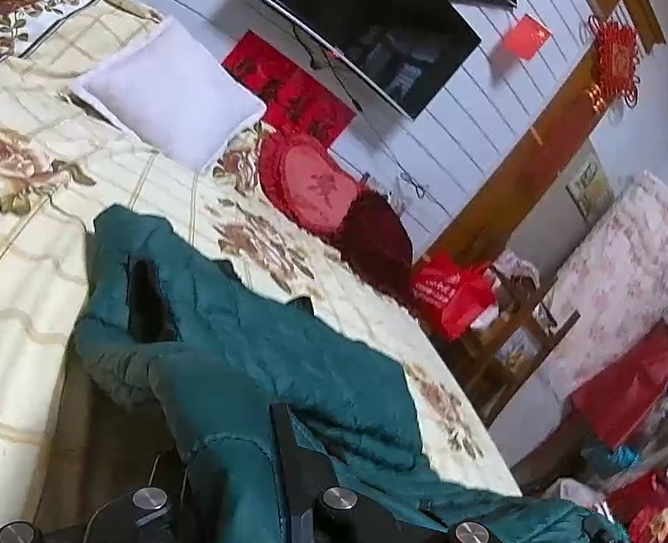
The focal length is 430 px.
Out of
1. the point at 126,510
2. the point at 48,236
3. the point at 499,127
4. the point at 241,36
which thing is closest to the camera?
the point at 126,510

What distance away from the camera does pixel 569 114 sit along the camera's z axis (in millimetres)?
1767

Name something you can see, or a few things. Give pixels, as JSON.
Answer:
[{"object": "green jacket", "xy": [245, 346]}]

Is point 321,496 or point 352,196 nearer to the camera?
point 321,496

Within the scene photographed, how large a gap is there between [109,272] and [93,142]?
0.451 m

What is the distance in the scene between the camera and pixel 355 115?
1523 millimetres

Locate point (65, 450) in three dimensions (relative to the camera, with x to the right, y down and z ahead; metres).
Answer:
(-0.169, 0.114, 0.222)

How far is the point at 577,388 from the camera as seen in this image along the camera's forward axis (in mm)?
1882

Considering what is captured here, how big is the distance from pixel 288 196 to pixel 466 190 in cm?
84.1

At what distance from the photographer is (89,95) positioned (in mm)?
802

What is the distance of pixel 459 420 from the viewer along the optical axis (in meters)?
0.915

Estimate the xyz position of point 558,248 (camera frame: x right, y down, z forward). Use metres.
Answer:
(1.226, -0.151, 2.134)

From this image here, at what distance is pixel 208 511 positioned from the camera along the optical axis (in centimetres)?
7.4

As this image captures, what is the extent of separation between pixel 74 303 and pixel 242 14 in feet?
4.090

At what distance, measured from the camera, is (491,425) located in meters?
1.898

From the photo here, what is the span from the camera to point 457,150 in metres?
1.710

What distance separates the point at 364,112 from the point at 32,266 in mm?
1384

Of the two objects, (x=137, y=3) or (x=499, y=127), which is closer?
(x=137, y=3)
